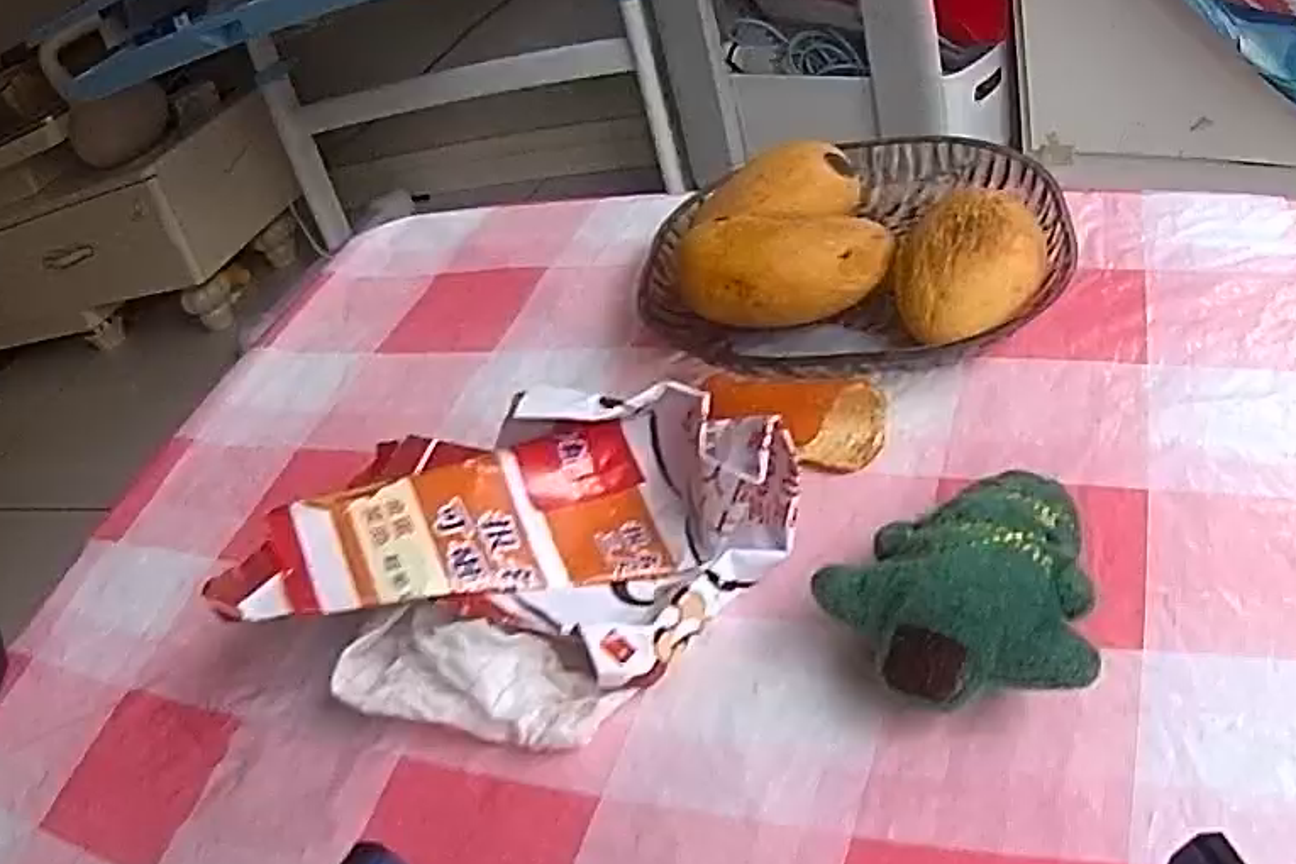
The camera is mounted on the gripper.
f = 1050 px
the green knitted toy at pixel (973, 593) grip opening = 2.1 in
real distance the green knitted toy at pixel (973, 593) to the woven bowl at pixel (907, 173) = 9.0 in
